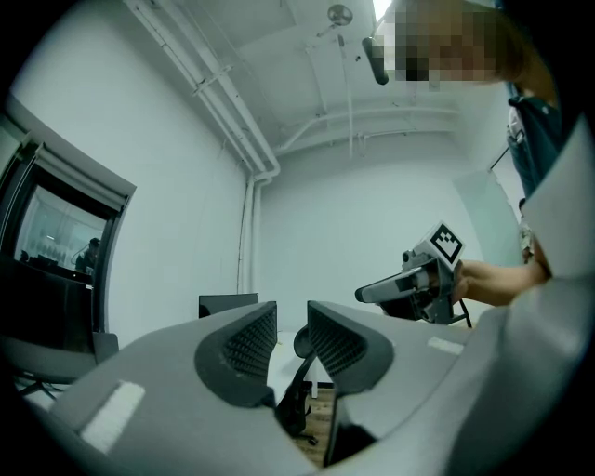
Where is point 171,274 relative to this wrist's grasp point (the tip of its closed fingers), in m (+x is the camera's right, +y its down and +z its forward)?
(-0.821, 0.196, 0.610)

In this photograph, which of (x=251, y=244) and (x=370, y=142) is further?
(x=370, y=142)

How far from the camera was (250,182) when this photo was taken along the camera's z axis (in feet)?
5.861

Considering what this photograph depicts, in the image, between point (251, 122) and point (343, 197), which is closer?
point (251, 122)

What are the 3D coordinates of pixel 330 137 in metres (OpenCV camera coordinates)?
(0.522, -1.516, 1.836)

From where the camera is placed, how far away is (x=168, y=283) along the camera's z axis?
2.258 feet

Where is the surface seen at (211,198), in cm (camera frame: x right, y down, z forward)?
(-80.1, -36.3, 118.7)

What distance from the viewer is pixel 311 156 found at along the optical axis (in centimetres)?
209.9

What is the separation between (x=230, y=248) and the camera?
1.344m

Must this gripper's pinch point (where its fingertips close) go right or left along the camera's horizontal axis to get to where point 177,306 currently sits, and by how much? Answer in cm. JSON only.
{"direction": "left", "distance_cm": 78.9}

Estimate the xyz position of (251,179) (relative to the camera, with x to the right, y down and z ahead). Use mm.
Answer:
(-611, -780, 1795)

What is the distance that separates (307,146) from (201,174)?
1.635 metres

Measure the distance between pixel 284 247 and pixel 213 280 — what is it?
2.880 ft

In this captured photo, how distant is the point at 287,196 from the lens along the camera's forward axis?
1.926 metres

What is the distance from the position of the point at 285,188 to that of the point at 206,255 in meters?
1.407

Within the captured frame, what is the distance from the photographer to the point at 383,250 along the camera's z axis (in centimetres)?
140.7

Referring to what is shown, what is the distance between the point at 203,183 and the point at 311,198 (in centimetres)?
128.5

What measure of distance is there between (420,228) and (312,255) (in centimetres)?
134.9

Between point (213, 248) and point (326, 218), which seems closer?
point (213, 248)

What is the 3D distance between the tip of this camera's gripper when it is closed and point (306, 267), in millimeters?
1486

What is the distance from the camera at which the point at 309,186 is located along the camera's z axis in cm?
190.4

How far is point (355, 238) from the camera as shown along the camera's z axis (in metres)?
1.528

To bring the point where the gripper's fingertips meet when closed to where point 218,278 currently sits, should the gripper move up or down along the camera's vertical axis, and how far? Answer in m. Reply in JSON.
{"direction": "down", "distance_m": 0.320}

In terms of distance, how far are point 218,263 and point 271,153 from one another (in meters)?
1.417

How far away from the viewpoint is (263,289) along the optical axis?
1586mm

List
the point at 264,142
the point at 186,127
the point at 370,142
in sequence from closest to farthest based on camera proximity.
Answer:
the point at 186,127, the point at 264,142, the point at 370,142

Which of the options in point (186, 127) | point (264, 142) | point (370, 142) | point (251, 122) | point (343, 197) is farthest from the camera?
point (370, 142)
